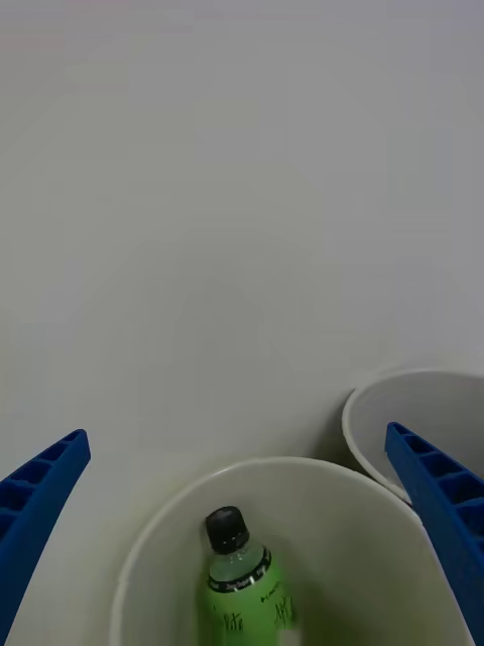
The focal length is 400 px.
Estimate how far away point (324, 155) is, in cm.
31.4
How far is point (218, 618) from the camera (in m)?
0.295
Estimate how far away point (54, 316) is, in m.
0.234
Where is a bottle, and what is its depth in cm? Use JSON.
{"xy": [244, 593], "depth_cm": 29.2}
